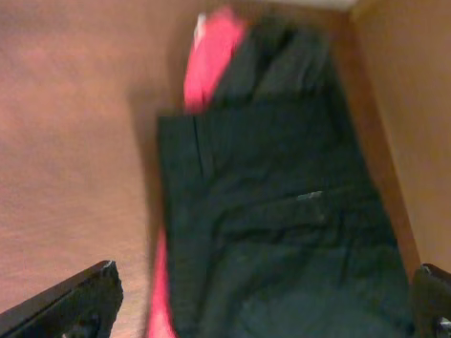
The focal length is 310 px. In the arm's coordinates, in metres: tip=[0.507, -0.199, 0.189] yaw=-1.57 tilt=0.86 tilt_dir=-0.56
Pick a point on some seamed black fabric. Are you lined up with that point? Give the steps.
Seamed black fabric: at (285, 267)
Going straight down, the gripper lands at: (139, 259)
Error right in the image: about 0.116 m
Error up in the image: about -0.006 m
Image right, in the arm's axes = (cos(yaw), sin(yaw)) = (cos(-1.57), sin(-1.57)) = (0.001, -1.000)
Image up, in the arm's axes = (-sin(yaw), cos(yaw)) = (1.000, 0.001)
Move = error right * image right + error up * image up = 0.116 * (0.001, -1.000) + (-0.006) * (1.000, 0.001) = (-0.006, -0.116) m
Goal = tip + move = (0.507, -0.199) + (-0.006, -0.116) = (0.501, -0.315) m
Length of the move = sqrt((-0.006)^2 + (-0.116)^2) = 0.116 m
Lined up (within 0.02 m)? 0.116 >= 0.02, so no
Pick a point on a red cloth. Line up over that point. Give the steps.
Red cloth: at (220, 37)
Going straight down, the gripper lands at: (139, 259)
Error right in the image: about 0.046 m
Error up in the image: about 0.213 m
Image right, in the arm's axes = (cos(yaw), sin(yaw)) = (cos(-1.57), sin(-1.57)) = (0.001, -1.000)
Image up, in the arm's axes = (-sin(yaw), cos(yaw)) = (1.000, 0.001)
Move = error right * image right + error up * image up = 0.046 * (0.001, -1.000) + 0.213 * (1.000, 0.001) = (0.213, -0.046) m
Goal = tip + move = (0.507, -0.199) + (0.213, -0.046) = (0.720, -0.245) m
Length of the move = sqrt(0.213^2 + (-0.046)^2) = 0.218 m
Lined up before the move (within 0.02 m)? 0.218 >= 0.02, so no
